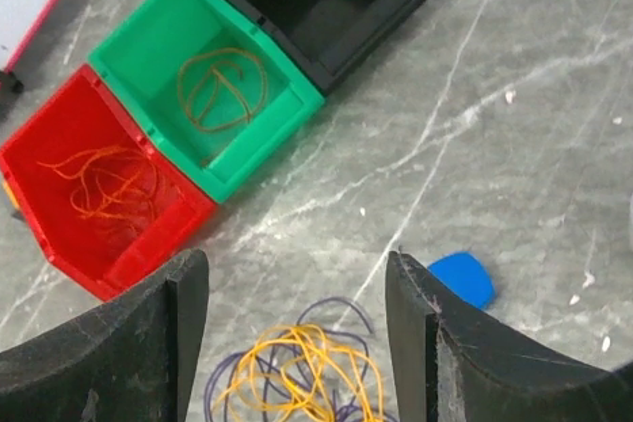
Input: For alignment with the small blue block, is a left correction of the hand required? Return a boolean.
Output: false
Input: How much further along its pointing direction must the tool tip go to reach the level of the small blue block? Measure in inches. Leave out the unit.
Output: 5.2
